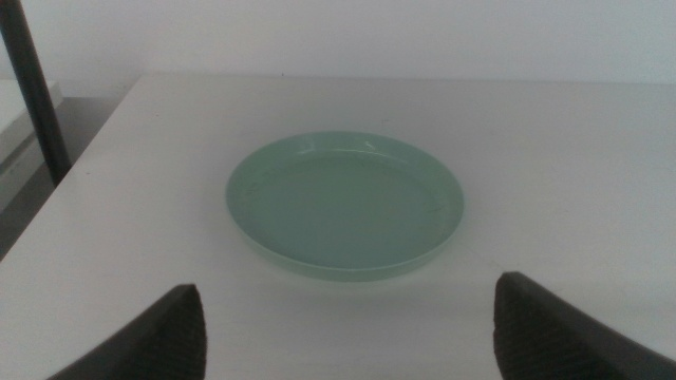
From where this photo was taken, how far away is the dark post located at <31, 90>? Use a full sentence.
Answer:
The camera is separated from the dark post located at <31, 90> by 36.3 centimeters.
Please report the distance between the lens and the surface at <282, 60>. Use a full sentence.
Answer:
Seen from the camera, the surface at <282, 60> lies at a depth of 59.8 centimeters.
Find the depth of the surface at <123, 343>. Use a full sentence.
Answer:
In camera coordinates, the surface at <123, 343> has a depth of 8.7 centimeters.
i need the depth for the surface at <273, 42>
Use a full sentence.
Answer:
The surface at <273, 42> has a depth from the camera of 58.5 centimeters.
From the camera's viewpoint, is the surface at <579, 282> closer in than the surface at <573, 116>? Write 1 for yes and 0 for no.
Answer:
1
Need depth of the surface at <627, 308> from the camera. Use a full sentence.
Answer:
The camera sees the surface at <627, 308> at a depth of 30.1 centimeters.
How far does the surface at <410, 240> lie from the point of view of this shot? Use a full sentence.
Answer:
The surface at <410, 240> is at a depth of 34.5 centimeters.
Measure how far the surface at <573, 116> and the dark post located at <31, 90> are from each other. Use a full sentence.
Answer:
The distance separating the surface at <573, 116> and the dark post located at <31, 90> is roughly 52.4 centimeters.
